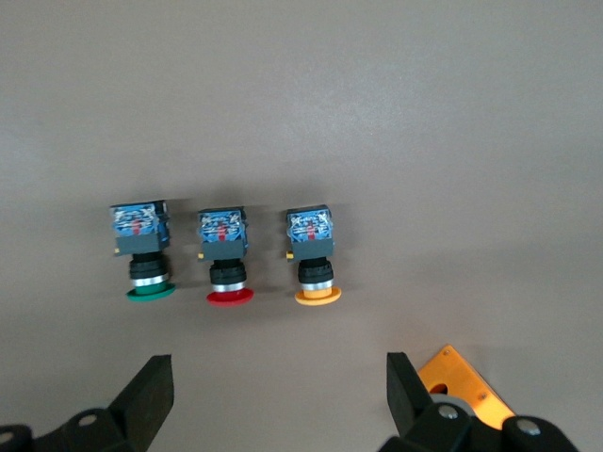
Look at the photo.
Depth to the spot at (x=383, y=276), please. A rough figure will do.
roughly 33 centimetres

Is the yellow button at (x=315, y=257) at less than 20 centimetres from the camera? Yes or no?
no

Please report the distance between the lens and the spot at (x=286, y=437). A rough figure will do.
roughly 36 centimetres

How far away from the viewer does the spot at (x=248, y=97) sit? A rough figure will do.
roughly 29 centimetres

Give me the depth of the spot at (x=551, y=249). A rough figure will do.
roughly 33 centimetres

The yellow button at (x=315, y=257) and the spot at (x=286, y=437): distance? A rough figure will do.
roughly 19 centimetres

